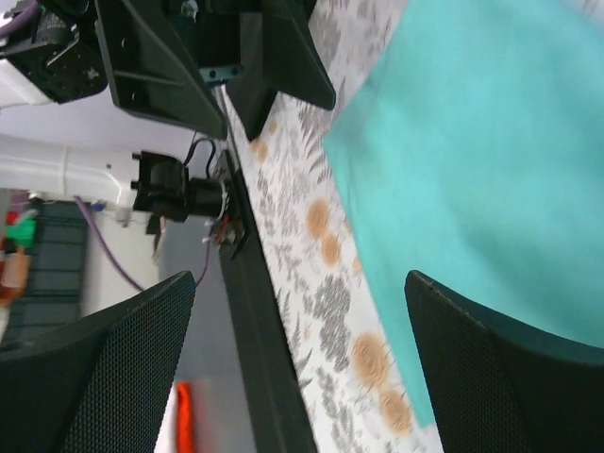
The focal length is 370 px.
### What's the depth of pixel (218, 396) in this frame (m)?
~0.567 m

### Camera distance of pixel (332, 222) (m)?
~0.354 m

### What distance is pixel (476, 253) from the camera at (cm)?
~22.3 cm

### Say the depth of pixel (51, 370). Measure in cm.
~6.5 cm

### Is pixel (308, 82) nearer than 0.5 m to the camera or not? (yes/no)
yes

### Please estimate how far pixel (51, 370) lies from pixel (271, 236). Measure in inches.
~15.6 in

